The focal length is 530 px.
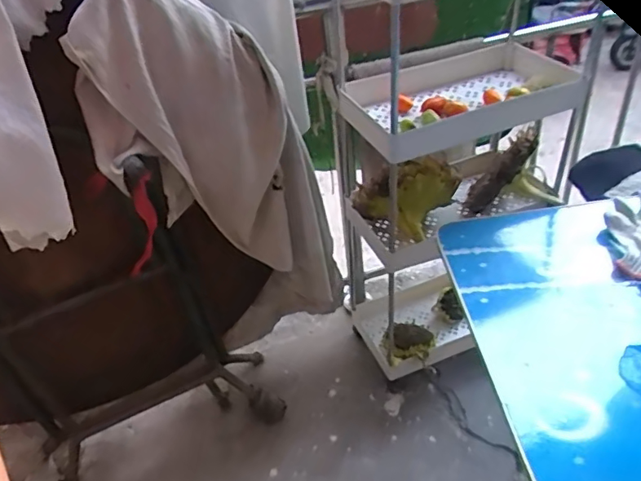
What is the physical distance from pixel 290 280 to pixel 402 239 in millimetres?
274

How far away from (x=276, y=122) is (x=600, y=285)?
0.550 meters

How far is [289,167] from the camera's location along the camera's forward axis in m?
0.932

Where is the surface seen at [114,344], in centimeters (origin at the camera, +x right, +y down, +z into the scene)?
(-43.4, 21.9, 111.2)

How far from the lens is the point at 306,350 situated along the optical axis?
1362 millimetres

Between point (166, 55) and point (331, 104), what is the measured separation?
14.79 inches

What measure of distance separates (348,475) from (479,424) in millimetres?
302

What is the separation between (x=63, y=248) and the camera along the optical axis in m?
0.858

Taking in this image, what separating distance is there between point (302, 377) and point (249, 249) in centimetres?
43.4

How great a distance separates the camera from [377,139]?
0.860 m

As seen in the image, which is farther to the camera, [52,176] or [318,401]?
[318,401]

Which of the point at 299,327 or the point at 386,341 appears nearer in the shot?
the point at 386,341

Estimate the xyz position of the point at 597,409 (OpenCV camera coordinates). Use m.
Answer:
(0.317, 0.194, 0.604)

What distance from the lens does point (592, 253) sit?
2.545 feet

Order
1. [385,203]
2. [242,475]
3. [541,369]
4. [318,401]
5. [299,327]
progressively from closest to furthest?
[541,369] < [385,203] < [242,475] < [318,401] < [299,327]

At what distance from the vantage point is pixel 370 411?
1.194 m

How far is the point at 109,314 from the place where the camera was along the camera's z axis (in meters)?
1.112

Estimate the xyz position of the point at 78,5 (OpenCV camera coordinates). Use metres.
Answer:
(-0.312, -0.303, 0.680)

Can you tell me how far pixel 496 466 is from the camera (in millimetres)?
1063

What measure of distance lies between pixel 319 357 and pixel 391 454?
311 mm

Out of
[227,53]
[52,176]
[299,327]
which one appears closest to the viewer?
[52,176]

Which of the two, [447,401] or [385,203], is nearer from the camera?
[385,203]

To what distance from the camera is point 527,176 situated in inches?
40.13
